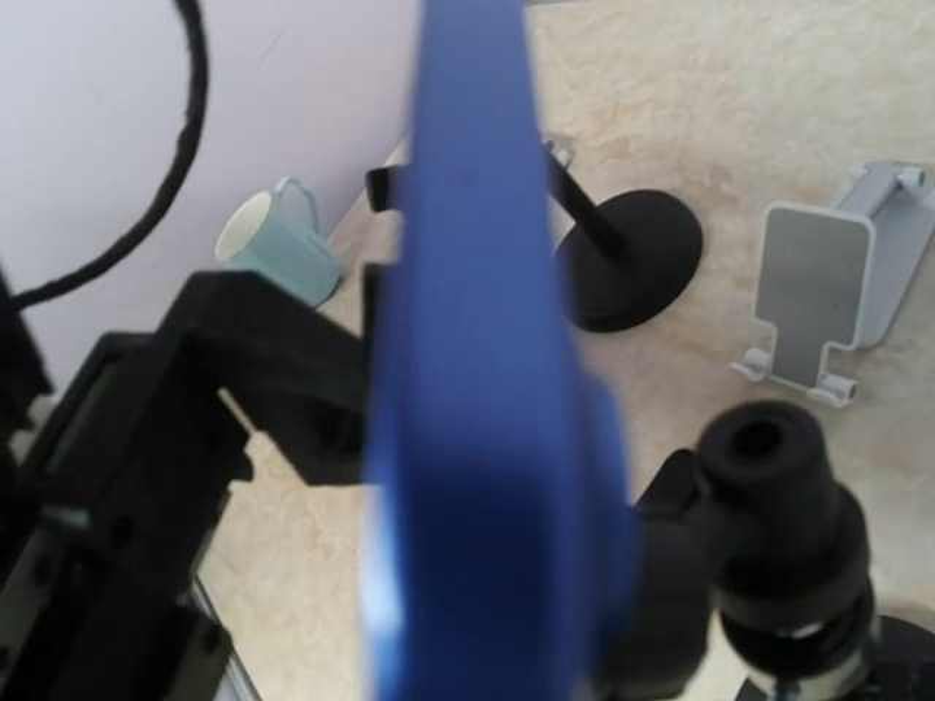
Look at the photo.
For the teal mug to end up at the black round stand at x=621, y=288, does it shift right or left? right
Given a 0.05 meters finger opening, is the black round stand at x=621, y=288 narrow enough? no
